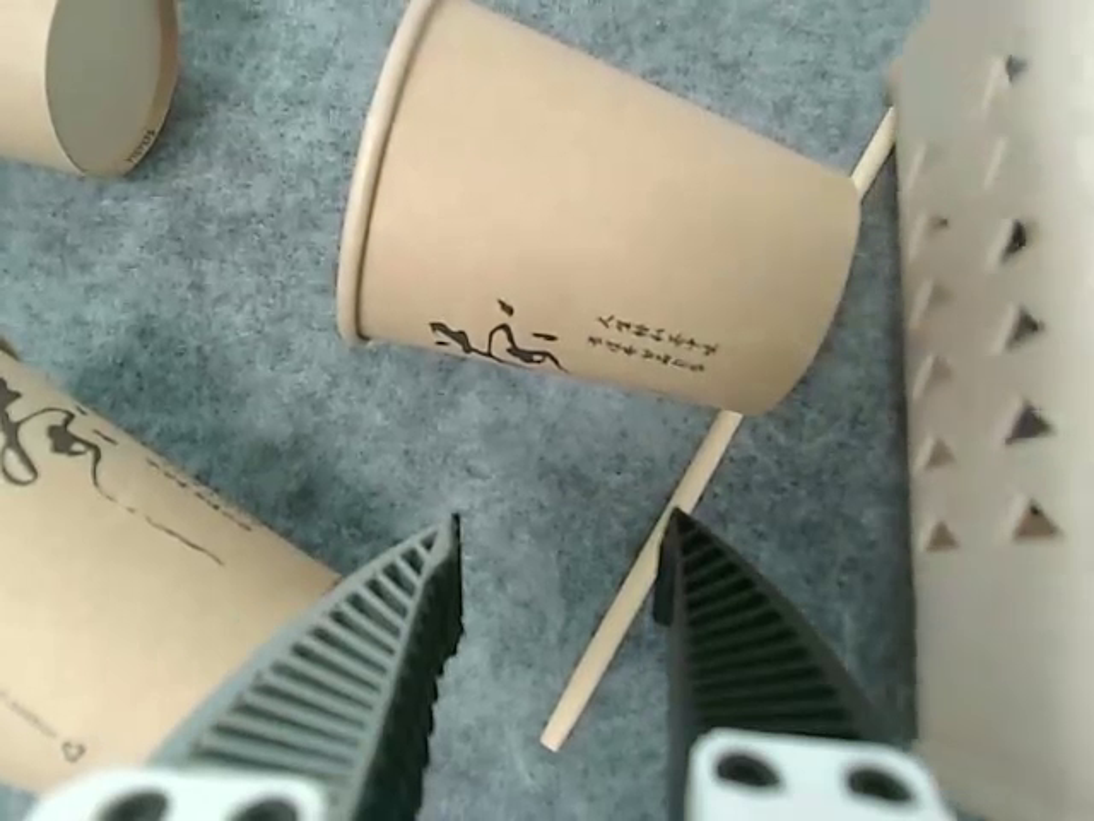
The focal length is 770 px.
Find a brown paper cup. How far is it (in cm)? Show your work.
Position in the image: (552, 214)
Opposite edges: (360, 160), (852, 252)
Size in pixels = sqrt((852 - 360)^2 + (252 - 160)^2) = 501 px
Actual size ≈ 8.7 cm
Distance = focal length * actual size / size in pixels = 770 * 8.7 / 501 = 13.4 cm
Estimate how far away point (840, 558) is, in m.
0.181
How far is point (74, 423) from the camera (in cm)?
14.0
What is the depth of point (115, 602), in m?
0.122
